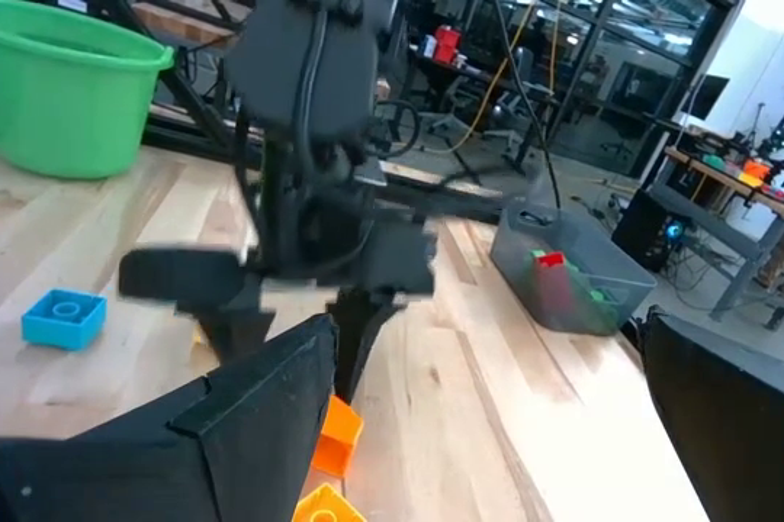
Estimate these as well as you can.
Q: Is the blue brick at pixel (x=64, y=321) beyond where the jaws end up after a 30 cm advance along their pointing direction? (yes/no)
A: No.
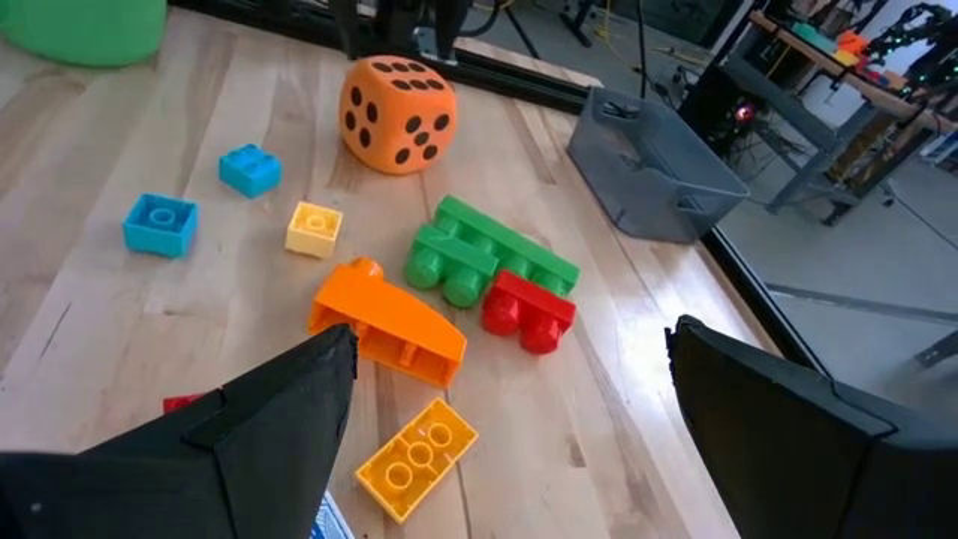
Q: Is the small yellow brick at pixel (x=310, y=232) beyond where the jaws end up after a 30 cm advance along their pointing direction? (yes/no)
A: No.
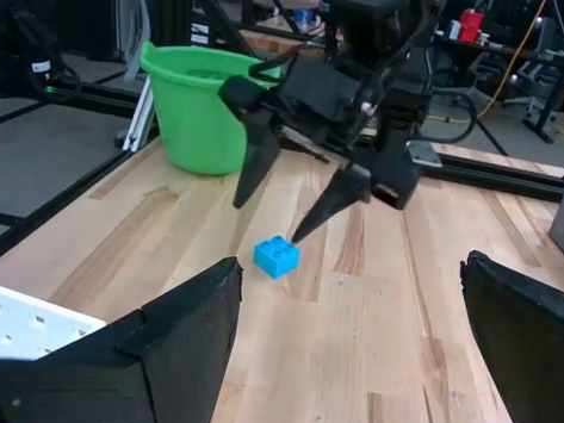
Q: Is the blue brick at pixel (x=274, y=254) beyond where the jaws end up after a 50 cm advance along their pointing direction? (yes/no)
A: No.
